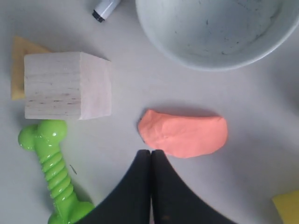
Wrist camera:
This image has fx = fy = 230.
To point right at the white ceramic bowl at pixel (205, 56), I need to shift 51 mm right and 40 mm up.
